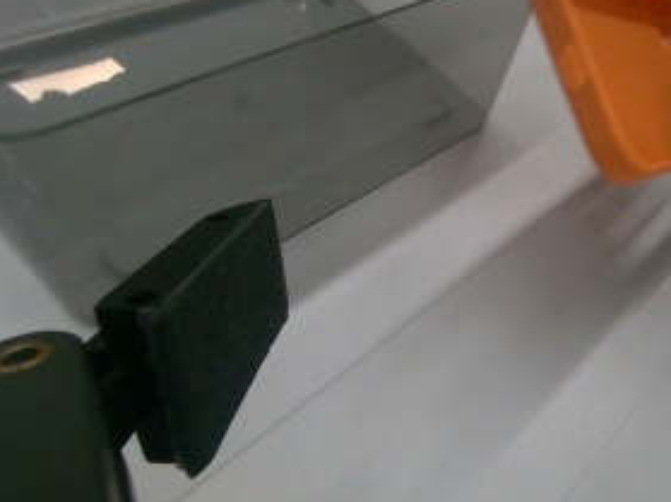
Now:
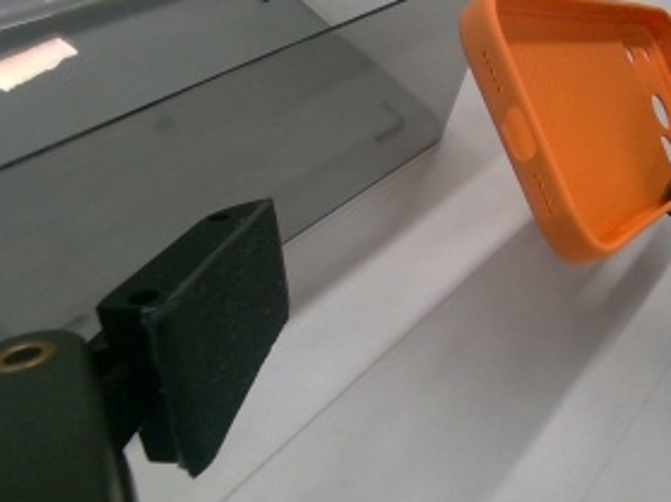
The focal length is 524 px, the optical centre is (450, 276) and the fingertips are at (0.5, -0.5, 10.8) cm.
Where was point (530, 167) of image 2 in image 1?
[581, 92]
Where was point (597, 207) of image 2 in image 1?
[639, 142]
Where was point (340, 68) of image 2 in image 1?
[394, 63]
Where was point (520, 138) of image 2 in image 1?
[573, 68]
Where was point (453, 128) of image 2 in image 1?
[495, 116]
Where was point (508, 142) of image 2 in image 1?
[563, 73]
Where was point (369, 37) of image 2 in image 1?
[421, 36]
